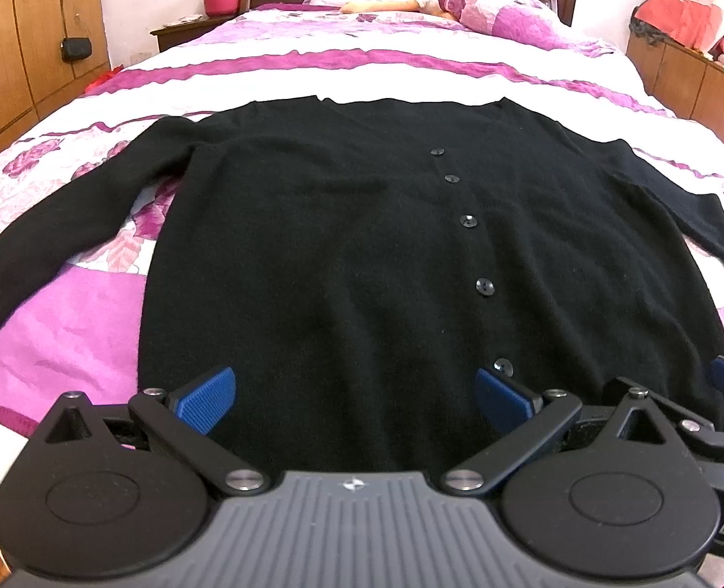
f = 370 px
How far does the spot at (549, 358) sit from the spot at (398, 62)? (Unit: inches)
approx. 23.0 inches

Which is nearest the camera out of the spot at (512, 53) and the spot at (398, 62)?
the spot at (398, 62)

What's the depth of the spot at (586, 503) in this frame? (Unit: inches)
approx. 1.9 inches

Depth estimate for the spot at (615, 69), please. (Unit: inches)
approx. 27.2 inches

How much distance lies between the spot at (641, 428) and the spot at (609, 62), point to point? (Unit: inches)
approx. 43.0 inches

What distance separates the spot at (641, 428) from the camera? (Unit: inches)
approx. 3.0 inches

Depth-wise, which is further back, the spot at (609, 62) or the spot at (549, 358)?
the spot at (609, 62)

